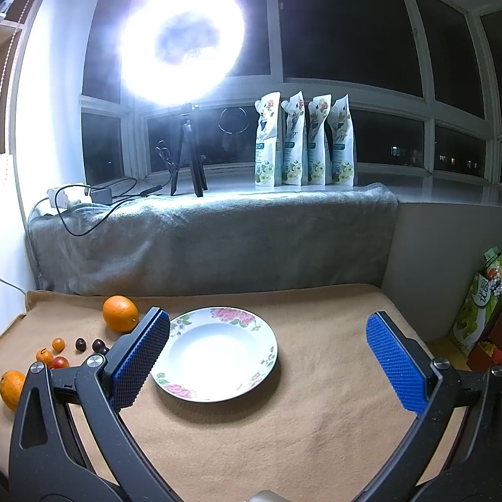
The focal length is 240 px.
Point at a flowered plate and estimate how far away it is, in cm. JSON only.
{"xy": [218, 353], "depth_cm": 31.9}
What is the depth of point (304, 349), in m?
0.32
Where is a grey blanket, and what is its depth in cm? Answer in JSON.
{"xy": [158, 246], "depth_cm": 38.4}
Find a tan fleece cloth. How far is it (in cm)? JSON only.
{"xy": [323, 422], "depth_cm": 20.7}
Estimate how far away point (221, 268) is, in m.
0.42
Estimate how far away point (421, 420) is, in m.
0.04
